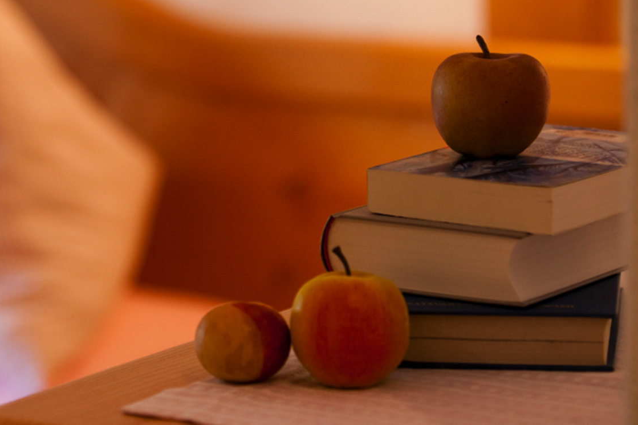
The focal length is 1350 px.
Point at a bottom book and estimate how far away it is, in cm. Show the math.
Pixel: (517, 331)
Opposite edges: (410, 339), (618, 325)
Apparent span = √((618 - 410)² + (339 - 325)²) = 208 px
Actual span ≈ 12.8 cm
Distance from the camera = focal length × actual span / apparent span = 1350 × 12.8 / 208 = 83.1 cm
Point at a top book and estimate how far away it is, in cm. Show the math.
Pixel: (511, 184)
Opposite edges: (367, 196), (626, 175)
Apparent span = √((626 - 367)² + (196 - 175)²) = 260 px
Actual span ≈ 16.2 cm
Distance from the camera = focal length × actual span / apparent span = 1350 × 16.2 / 260 = 84.1 cm
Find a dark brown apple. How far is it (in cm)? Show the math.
Pixel: (490, 102)
Opposite edges: (431, 103), (547, 101)
Apparent span = √((547 - 431)² + (103 - 101)²) = 116 px
Actual span ≈ 7.5 cm
Distance from the camera = focal length × actual span / apparent span = 1350 × 7.5 / 116 = 87.3 cm
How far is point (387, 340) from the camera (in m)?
0.791
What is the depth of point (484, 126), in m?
0.865
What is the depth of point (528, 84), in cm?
86.4
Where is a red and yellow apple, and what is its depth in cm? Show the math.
Pixel: (349, 327)
Opposite edges: (319, 276), (381, 379)
Apparent span = √((381 - 319)² + (379 - 276)²) = 120 px
Actual span ≈ 7.1 cm
Distance from the camera = focal length × actual span / apparent span = 1350 × 7.1 / 120 = 79.9 cm
